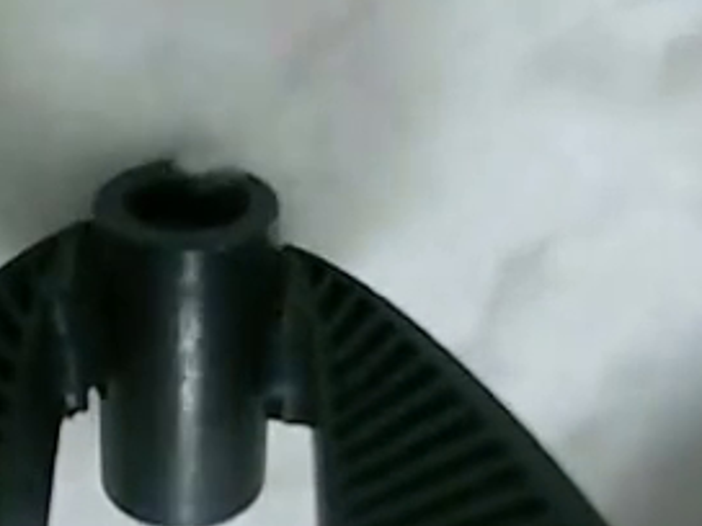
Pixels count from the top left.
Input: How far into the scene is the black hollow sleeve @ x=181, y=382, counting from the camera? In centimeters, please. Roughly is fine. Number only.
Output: 13
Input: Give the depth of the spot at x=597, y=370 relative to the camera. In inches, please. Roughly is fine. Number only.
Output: 6
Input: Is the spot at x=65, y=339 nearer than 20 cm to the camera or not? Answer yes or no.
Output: yes
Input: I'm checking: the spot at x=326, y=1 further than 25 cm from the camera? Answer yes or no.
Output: no
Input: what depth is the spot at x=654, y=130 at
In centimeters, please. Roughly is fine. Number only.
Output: 14
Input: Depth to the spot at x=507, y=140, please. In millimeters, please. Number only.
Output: 141
